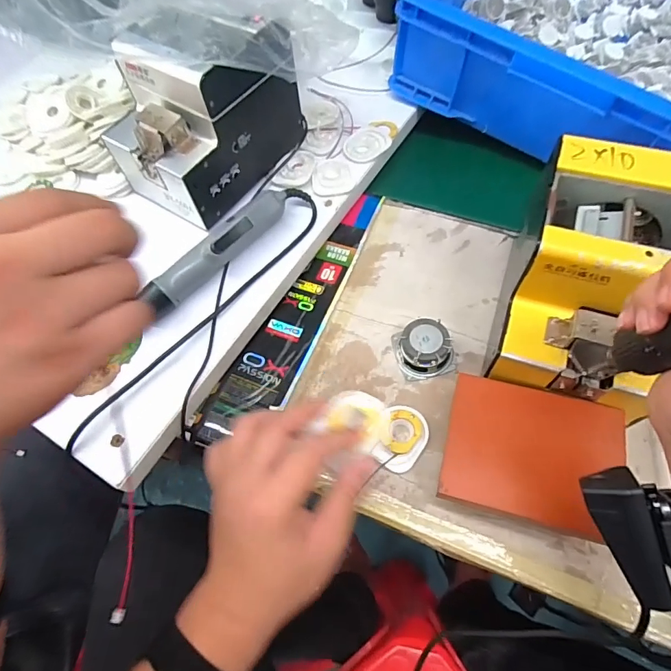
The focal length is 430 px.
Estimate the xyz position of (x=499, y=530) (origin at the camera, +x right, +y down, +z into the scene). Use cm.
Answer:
(13.3, 15.9, 35.1)

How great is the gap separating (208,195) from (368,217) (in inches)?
7.16

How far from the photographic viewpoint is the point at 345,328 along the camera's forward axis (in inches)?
17.80

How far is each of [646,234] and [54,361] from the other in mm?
448

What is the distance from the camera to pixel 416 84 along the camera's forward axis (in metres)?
0.547

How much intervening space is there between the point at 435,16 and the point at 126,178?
15.29 inches

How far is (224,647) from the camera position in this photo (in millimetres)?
255

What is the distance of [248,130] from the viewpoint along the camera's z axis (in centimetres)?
45.8

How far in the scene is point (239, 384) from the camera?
16.82 inches

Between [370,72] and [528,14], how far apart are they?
0.228m

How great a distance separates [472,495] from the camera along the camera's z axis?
331 mm

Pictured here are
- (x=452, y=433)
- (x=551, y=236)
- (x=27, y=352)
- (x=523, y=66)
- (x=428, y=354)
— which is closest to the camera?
(x=27, y=352)

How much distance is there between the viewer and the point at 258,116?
0.461m

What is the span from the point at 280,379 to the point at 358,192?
0.246m

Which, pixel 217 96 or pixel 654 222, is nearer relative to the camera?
pixel 654 222

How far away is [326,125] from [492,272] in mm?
276

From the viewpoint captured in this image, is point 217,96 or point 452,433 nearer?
point 452,433

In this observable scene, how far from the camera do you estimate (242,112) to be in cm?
43.9

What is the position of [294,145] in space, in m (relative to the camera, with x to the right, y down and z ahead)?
(-0.050, -0.232, 0.527)

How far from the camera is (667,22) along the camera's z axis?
610mm

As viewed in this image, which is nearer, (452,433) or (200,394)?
(452,433)

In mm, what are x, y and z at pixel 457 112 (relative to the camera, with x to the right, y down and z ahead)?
(154, -282, 547)

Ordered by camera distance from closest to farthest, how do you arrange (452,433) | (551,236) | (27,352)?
(27,352) → (551,236) → (452,433)
